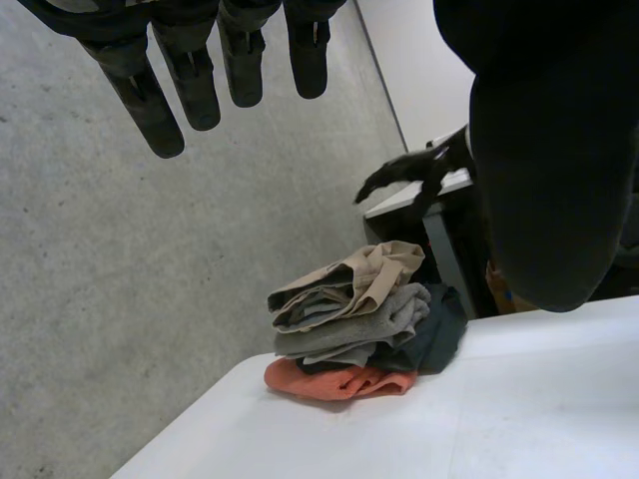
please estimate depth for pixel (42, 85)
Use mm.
691mm.
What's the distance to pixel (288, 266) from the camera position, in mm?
1181mm.
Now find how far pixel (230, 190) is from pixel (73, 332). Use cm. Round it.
53cm.
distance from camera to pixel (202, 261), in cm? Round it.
90cm.
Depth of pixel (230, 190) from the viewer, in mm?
1046mm.
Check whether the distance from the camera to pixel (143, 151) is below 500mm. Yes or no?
No.
